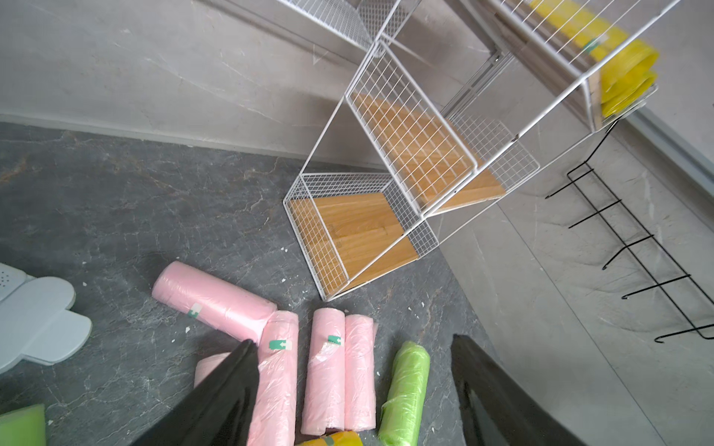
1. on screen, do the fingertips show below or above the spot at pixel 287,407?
Above
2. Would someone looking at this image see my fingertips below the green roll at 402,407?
No
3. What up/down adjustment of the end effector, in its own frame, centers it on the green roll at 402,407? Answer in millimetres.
Down by 299 millimetres
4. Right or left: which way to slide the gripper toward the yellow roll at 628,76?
Right
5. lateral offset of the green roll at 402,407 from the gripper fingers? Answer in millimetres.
Right by 66 millimetres
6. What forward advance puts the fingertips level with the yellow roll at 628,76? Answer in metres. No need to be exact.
0.23 metres
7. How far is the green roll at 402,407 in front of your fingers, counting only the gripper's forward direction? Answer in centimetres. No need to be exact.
14 centimetres
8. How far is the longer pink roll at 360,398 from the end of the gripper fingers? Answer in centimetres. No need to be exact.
29 centimetres
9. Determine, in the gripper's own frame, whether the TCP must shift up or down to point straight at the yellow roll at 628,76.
Up
